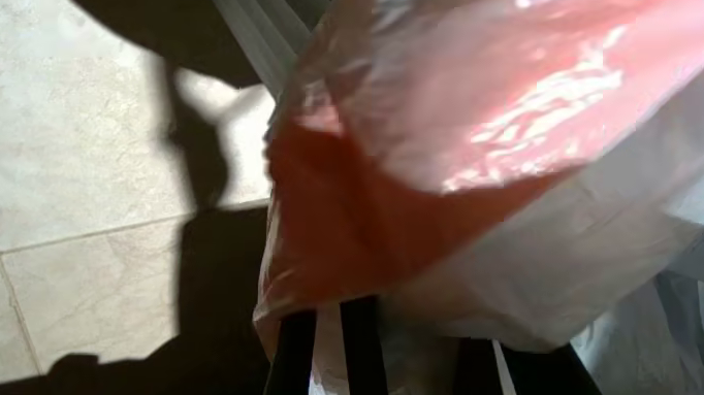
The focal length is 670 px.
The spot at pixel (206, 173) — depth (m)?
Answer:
0.427 m from the camera.
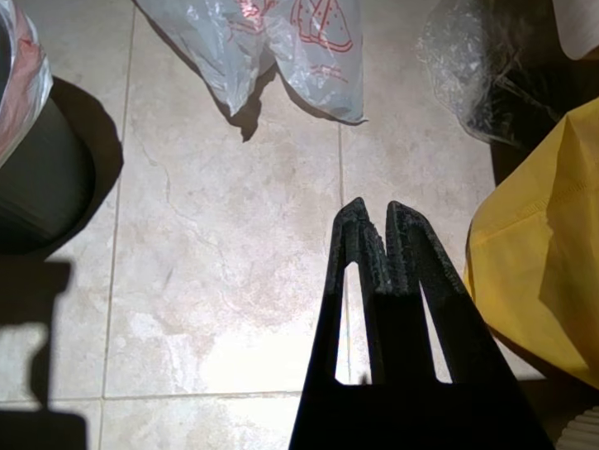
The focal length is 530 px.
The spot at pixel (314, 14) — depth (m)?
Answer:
0.701 m from the camera.
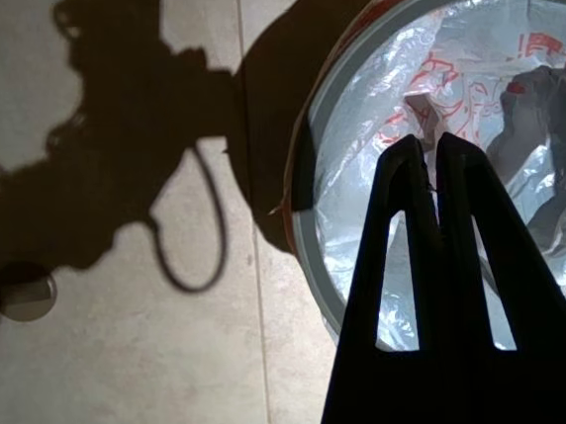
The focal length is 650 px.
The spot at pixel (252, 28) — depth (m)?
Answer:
0.620 m from the camera.
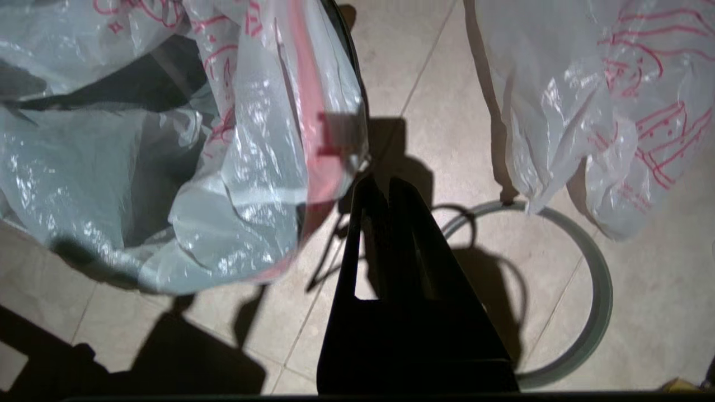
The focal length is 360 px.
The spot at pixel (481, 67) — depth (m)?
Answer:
0.476 m from the camera.
